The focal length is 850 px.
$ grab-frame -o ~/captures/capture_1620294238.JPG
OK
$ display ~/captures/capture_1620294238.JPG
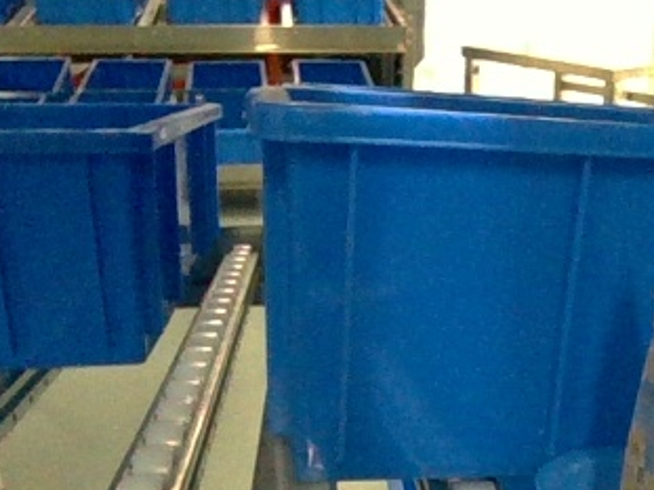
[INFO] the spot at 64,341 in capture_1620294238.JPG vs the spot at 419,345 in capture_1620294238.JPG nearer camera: The spot at 419,345 in capture_1620294238.JPG
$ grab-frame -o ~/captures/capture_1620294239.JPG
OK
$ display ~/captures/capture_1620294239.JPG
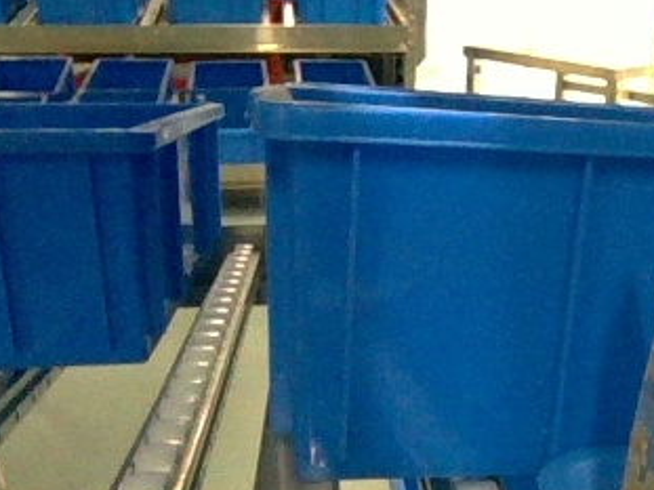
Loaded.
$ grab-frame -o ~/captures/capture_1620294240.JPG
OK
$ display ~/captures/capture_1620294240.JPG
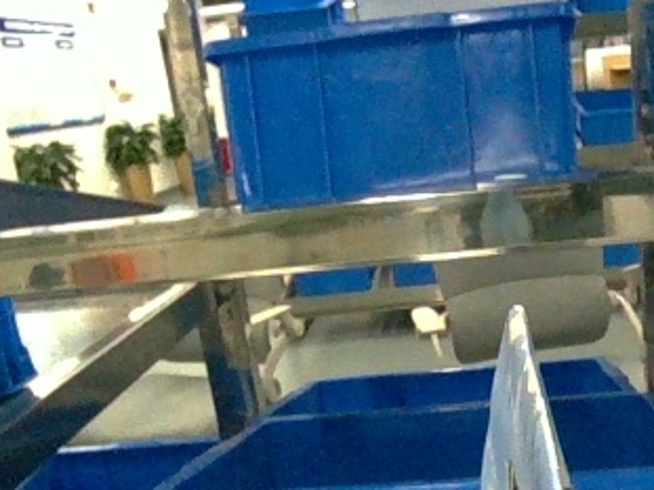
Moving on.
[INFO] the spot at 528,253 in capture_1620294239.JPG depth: 37.3 cm
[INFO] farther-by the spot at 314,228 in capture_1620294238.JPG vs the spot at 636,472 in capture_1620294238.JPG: 5.3 cm
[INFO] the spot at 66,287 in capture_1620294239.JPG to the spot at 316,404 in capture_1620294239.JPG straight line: 31.5 cm
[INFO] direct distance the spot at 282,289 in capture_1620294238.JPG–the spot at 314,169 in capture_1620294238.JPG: 6.5 cm
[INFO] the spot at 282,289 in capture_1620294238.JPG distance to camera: 39.6 cm
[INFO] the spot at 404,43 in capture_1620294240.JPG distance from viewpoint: 80.8 cm
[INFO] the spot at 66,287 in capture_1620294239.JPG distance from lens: 64.3 cm
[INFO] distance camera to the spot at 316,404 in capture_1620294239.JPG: 38.8 cm
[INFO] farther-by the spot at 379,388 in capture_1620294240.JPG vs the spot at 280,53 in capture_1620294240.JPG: 46.3 cm
